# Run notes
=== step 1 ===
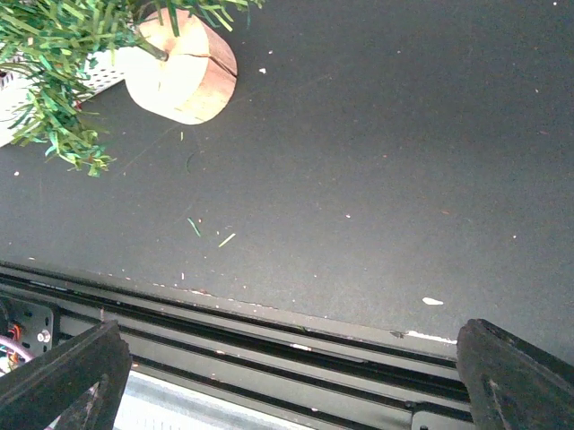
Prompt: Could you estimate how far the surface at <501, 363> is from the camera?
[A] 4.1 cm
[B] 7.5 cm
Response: B

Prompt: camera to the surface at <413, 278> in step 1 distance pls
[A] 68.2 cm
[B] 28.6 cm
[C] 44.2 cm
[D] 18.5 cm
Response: B

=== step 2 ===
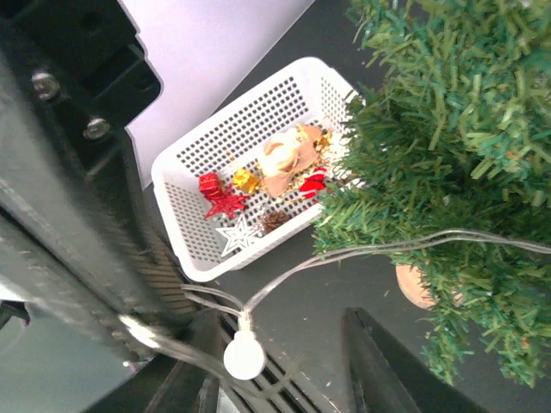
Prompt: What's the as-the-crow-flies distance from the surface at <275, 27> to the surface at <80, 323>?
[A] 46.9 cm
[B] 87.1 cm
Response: B

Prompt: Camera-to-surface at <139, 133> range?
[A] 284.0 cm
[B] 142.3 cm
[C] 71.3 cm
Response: C

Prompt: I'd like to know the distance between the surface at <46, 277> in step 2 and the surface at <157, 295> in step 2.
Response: 2.1 cm

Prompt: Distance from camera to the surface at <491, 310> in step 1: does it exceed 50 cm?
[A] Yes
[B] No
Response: B

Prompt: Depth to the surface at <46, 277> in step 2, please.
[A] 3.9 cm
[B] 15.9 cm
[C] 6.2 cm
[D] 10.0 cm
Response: C

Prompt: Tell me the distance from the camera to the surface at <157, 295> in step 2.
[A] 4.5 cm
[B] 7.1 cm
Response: B

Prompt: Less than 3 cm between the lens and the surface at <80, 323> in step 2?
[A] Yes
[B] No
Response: B

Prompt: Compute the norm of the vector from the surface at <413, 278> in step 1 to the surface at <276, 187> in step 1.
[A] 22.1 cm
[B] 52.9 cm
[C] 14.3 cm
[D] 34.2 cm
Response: C

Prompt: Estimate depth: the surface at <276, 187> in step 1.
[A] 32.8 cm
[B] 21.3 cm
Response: A

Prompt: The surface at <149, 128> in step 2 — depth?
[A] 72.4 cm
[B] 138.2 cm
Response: A

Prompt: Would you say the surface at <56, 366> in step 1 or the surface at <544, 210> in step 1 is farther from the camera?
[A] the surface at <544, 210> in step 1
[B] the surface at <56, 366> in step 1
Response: A

